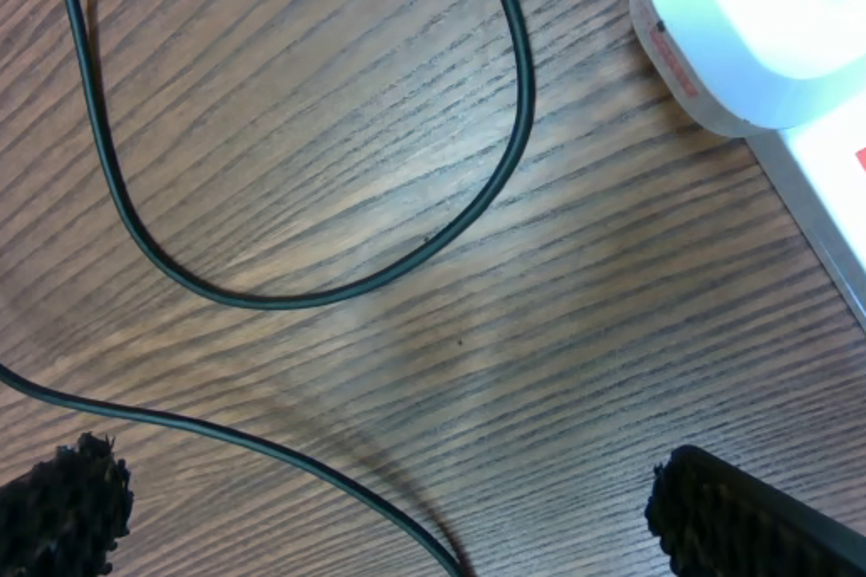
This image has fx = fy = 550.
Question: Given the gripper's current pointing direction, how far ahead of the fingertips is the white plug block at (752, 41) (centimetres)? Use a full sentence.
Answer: The remaining forward travel before the fingers are even with the white plug block at (752, 41) is 3.5 cm.

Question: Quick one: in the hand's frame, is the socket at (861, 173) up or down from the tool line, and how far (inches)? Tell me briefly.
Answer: The gripper should go 1.6 in up.

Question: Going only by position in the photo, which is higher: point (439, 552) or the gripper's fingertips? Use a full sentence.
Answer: In the photo, the gripper's fingertips appear higher than point (439, 552).

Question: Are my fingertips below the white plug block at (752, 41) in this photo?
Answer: Yes.

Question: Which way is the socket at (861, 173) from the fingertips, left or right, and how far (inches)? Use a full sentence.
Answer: Seen from the wrist camera, the socket at (861, 173) is offset from the fingertips by 4.2 in right.

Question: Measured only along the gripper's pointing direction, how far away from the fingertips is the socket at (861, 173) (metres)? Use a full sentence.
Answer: Ignoring sideways offset, the socket at (861, 173) is ahead of the fingertips along the tool axis by 0.052 m.

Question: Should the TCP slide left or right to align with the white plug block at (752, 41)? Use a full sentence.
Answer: To grasp the white plug block at (752, 41), the jaws have to slide right.

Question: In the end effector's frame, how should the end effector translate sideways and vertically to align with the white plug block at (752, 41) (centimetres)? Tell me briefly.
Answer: Move the gripper 6.3 cm right and 6.9 cm up.

